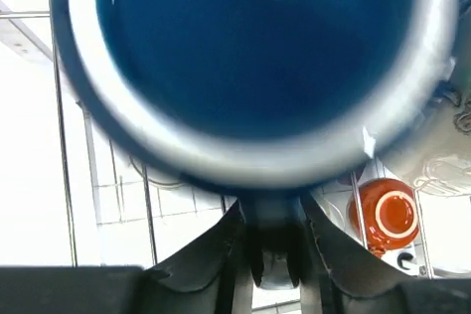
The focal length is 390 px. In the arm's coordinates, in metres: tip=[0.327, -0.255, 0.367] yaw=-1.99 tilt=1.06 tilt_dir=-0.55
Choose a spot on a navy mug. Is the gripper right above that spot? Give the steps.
Navy mug: pixel (244, 49)
Going straight down, the gripper lands at: (275, 201)
Gap right in the picture ≈ -0.019 m
Gap up in the picture ≈ 0.040 m
Picture right, in the arm's axes = (cos(yaw), sin(yaw)) = (cos(-1.99), sin(-1.99)) = (-0.407, -0.913)
Picture up, in the arm's axes = (-sin(yaw), cos(yaw)) = (0.913, -0.407)
Move = gap right * picture right + gap up * picture up = -0.019 * (-0.407, -0.913) + 0.040 * (0.913, -0.407) = (0.044, 0.001) m
New position = tip + move = (0.327, -0.255) + (0.044, 0.001) = (0.371, -0.254) m
Distance to move = sqrt(0.044^2 + 0.001^2) = 0.044 m
Lined up (within 0.02 m)? 0.044 >= 0.02, so no
